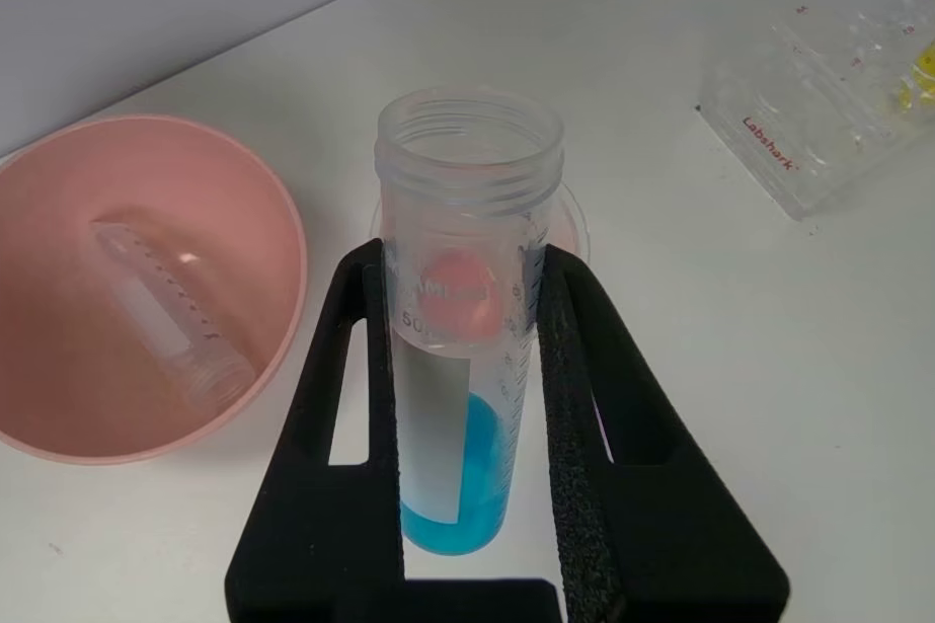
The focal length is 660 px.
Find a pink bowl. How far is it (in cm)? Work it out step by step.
Location: (54, 376)
Edges: (118, 118), (118, 461)
Size in the image = 461 − 118 = 343 px
Actual size ≈ 14.8 cm
Distance from the camera = focal length × actual size ÷ size in the image = 660 × 14.8 ÷ 343 = 28.5 cm
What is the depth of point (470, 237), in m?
0.107
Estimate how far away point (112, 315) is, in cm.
32.3
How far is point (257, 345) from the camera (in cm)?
31.6
